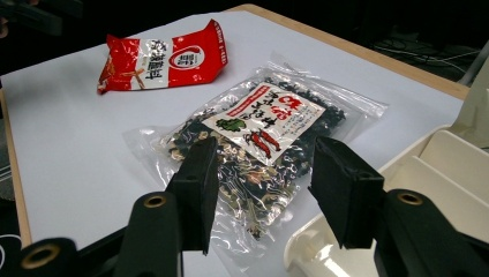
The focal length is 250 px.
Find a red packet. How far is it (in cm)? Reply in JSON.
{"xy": [182, 60], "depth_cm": 44.1}
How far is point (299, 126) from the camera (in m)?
0.291
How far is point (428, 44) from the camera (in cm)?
179.6
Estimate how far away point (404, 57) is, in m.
1.688
